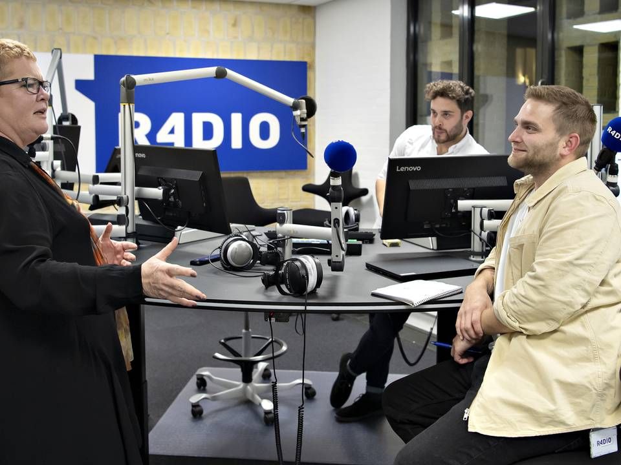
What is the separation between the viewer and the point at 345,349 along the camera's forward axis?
441cm

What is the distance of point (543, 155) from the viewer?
193cm

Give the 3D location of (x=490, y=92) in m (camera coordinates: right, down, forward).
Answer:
(1.23, -0.95, 4.62)

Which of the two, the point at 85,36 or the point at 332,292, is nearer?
the point at 332,292

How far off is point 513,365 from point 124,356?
117 cm

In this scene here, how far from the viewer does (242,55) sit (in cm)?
584

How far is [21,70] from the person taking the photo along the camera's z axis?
5.41 ft

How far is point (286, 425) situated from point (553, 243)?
73.8 inches

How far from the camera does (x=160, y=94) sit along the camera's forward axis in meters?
5.65

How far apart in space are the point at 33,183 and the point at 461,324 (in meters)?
1.26

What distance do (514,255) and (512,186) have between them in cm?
91

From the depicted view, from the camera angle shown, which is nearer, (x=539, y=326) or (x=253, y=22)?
(x=539, y=326)

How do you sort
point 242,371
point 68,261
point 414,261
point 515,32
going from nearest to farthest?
point 68,261 → point 414,261 → point 242,371 → point 515,32

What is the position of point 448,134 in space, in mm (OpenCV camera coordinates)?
(691, -493, 3395)

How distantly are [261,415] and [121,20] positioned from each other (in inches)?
142

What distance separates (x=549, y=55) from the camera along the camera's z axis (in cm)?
402

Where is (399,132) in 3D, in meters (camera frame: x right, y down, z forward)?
(0.69, -0.77, 5.24)

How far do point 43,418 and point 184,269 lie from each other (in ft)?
1.69

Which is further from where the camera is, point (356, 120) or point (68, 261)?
point (356, 120)

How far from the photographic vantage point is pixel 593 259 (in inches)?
67.1

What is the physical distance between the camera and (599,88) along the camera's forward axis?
144 inches

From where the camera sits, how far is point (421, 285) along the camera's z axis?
2.20 metres

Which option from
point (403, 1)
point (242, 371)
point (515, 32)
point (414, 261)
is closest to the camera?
point (414, 261)
